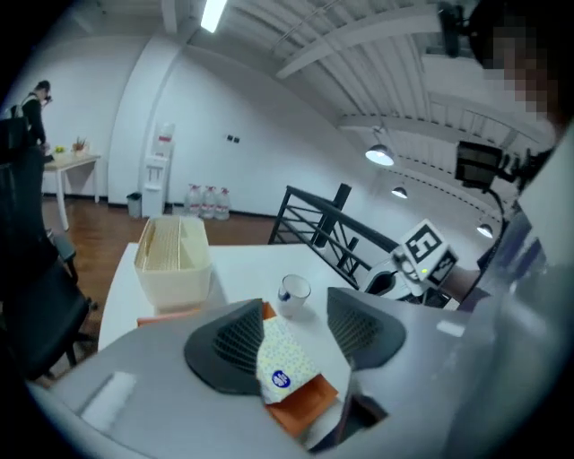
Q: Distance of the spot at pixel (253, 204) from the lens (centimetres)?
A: 259.1
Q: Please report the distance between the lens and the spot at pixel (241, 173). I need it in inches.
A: 87.3
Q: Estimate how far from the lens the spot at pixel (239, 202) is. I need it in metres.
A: 2.424
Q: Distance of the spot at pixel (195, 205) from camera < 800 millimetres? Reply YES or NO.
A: NO.
